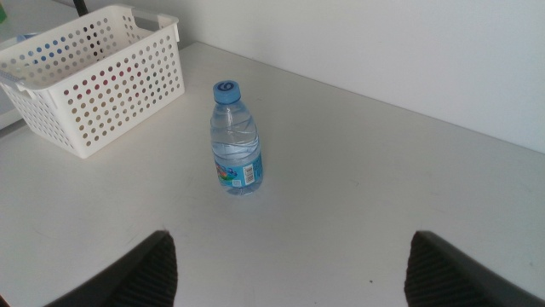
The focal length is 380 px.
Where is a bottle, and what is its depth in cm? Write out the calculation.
Pixel: (233, 129)
Edge pixels: (211, 141), (257, 133)
Size in pixels = √((257 − 211)² + (141 − 133)²) = 47 px
Real size ≈ 5.8 cm
Distance from the camera = focal length × real size / size in pixels = 380 × 5.8 / 47 = 46.9 cm
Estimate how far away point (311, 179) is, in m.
0.559
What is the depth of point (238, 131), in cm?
47.1
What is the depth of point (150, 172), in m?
0.590
